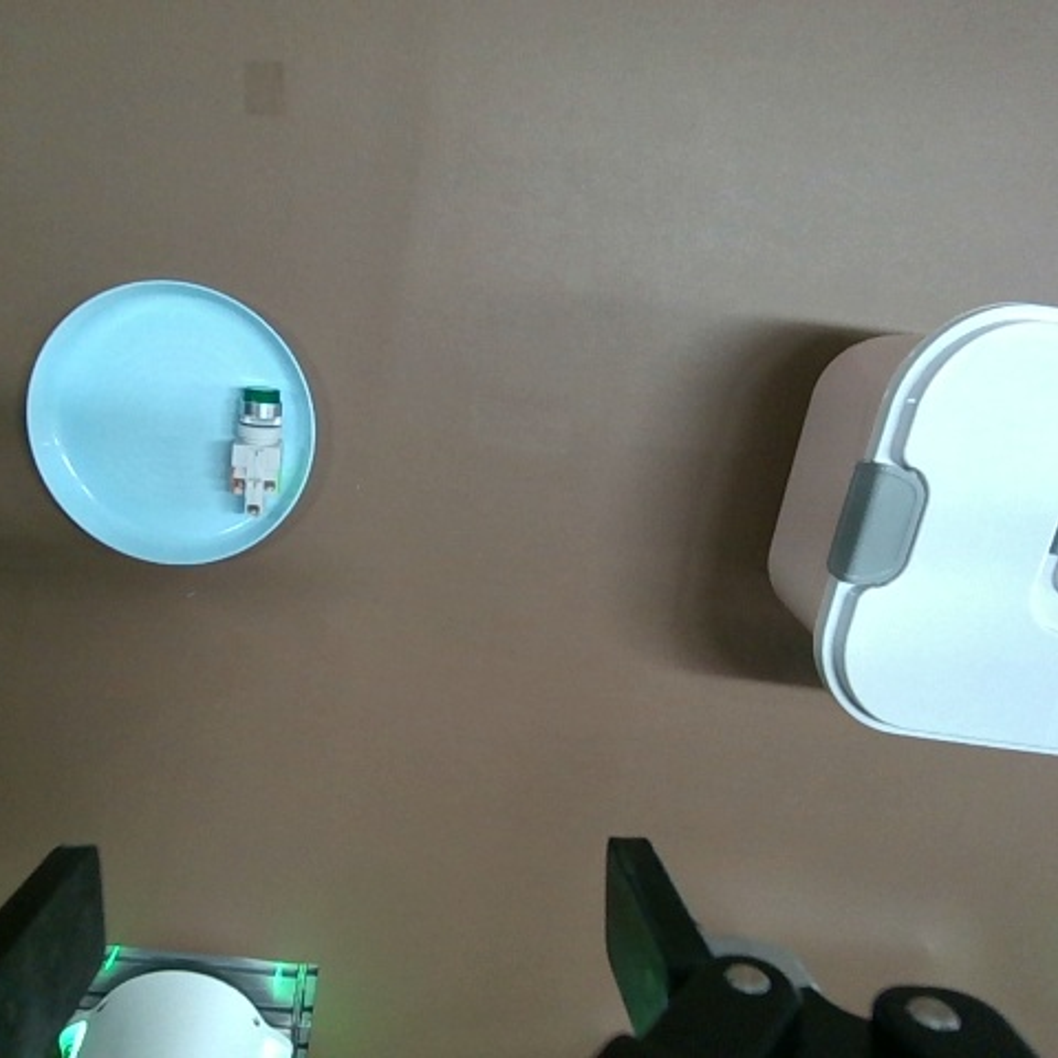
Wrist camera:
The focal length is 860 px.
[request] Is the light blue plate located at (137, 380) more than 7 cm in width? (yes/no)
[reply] Yes.
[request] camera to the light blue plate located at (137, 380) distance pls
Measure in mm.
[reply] 557 mm.
